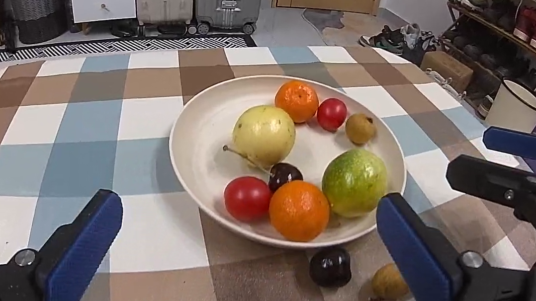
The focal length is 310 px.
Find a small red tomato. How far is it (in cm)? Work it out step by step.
Position in the image: (247, 197)
Edges: (223, 194), (269, 204)
Span in the image = √((269 − 223)² + (204 − 194)²) = 47 px
Actual span ≈ 3.5 cm
Distance = focal length × actual span / span in the image = 310 × 3.5 / 47 = 23.1 cm
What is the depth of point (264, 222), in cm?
22.7
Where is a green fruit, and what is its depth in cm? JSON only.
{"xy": [355, 179], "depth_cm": 20.9}
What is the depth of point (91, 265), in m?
0.08
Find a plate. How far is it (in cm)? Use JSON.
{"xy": [203, 166], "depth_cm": 27.3}
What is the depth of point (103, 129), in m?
0.30
